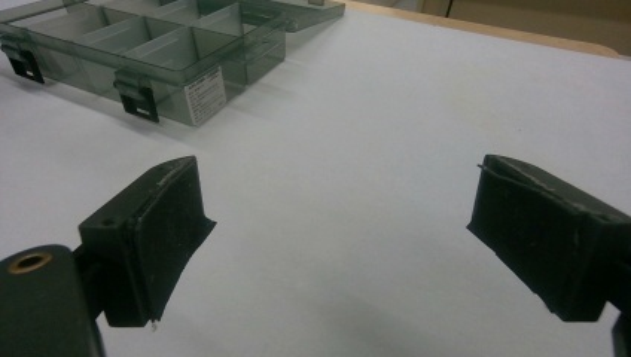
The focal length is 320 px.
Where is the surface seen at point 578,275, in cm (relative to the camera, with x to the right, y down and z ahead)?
(5.4, 2.0, 6.6)

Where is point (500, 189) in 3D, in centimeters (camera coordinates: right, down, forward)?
(4.9, 0.3, 8.5)

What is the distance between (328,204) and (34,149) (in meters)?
0.19

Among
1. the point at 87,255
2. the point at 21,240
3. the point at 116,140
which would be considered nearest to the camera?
the point at 87,255

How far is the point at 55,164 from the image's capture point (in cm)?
19.4

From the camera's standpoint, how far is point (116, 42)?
243 mm

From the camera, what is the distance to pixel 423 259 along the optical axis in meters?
0.15

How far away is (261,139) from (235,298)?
110 millimetres

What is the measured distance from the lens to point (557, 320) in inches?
5.15

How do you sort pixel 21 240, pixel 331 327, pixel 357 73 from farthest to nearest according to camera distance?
pixel 357 73 → pixel 21 240 → pixel 331 327

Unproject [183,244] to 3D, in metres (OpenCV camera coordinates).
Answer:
(-0.034, 0.017, 0.084)

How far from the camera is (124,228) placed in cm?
6.2

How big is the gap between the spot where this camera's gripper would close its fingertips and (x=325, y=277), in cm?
5.0

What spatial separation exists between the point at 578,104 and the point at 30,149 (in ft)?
1.27

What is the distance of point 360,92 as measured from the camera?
260mm

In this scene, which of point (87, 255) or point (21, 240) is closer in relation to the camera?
point (87, 255)

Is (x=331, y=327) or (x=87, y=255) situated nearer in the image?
(x=87, y=255)

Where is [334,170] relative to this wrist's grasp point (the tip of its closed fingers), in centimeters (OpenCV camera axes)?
(0.3, -1.1, 8.2)

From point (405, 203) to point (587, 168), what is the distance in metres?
0.12

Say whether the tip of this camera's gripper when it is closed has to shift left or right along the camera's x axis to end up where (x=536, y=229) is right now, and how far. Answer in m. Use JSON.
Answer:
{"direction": "right", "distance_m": 0.043}

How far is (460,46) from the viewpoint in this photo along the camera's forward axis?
0.33m

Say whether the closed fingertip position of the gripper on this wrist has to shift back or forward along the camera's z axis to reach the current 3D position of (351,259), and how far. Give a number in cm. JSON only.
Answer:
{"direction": "forward", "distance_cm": 3.9}

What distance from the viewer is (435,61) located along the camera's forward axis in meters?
0.30

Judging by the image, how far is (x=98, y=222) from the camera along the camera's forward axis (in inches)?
2.44

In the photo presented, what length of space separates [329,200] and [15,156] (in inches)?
7.67

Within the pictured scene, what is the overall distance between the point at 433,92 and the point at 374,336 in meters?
0.20

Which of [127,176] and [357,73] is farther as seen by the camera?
[357,73]
